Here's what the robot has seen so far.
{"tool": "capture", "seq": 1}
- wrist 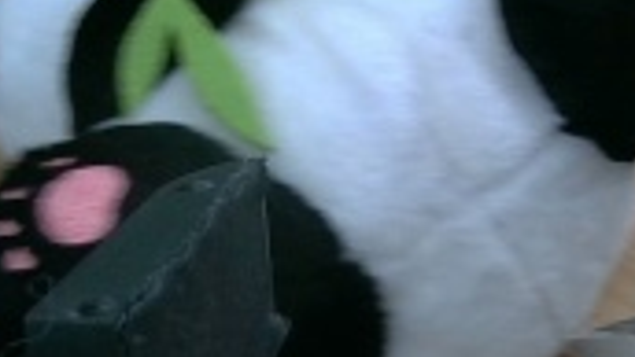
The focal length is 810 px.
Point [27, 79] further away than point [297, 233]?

Yes.

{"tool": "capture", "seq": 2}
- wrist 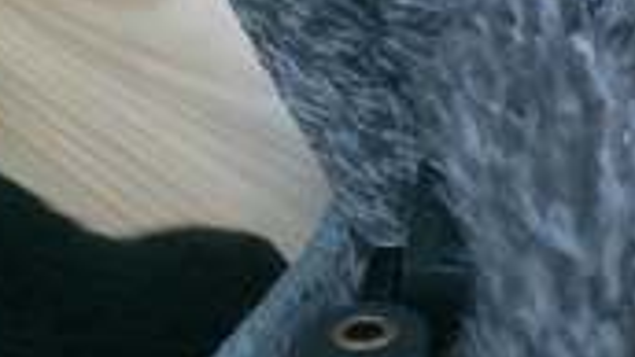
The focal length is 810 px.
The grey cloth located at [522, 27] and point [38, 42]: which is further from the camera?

Point [38, 42], it's more distant.

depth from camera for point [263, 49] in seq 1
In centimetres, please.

It's about 16.9 cm away.

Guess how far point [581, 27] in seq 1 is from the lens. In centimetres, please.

Somewhere near 14.7 cm.

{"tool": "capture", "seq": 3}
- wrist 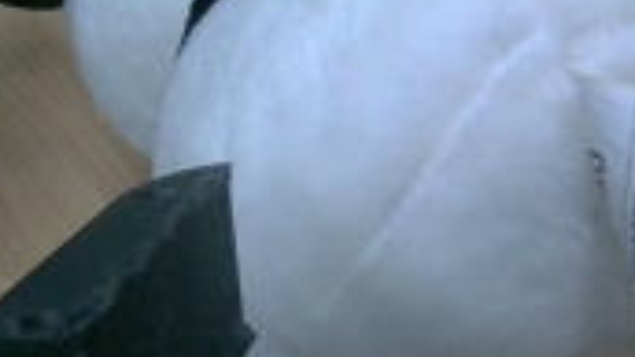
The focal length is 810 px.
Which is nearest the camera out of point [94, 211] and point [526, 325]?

It's point [526, 325].

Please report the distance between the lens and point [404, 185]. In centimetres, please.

Point [404, 185] sits about 11.5 cm away.

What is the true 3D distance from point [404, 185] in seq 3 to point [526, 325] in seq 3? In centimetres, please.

I'd say 2.8 cm.

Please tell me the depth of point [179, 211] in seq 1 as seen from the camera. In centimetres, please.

About 8.3 cm.

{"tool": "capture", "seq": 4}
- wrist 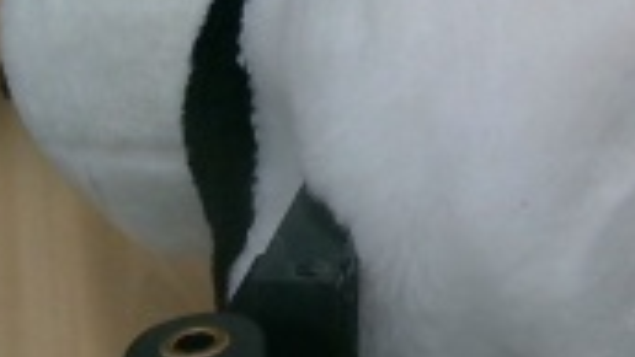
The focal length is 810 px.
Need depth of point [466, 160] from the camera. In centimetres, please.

8.4 cm.

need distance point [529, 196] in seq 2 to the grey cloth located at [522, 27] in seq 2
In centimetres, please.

Just about 2.0 cm.

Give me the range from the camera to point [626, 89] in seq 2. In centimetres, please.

Point [626, 89] in seq 2 sits about 7.7 cm away.

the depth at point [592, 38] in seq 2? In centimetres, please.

8.0 cm from the camera.

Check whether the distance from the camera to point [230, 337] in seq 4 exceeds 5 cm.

Yes.

